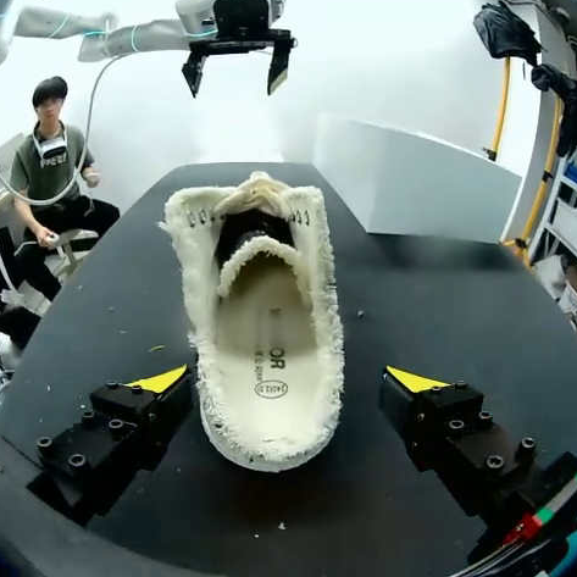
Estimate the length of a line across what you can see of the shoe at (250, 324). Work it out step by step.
Real size: about 7.5 cm
Endpoints: (189, 338), (336, 307)
Size in the image = sqrt((336 - 189)^2 + (338 - 307)^2) = 150 px
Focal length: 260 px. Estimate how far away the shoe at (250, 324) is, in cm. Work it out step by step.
Depth = focal length * real size / size in the image = 260 * 7.5 / 150 = 13.0 cm
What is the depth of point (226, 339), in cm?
14.3
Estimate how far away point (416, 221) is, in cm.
31.9
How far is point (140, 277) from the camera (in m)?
0.229
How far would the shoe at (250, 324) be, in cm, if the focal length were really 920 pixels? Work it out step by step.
Depth = focal length * real size / size in the image = 920 * 7.5 / 150 = 46.0 cm
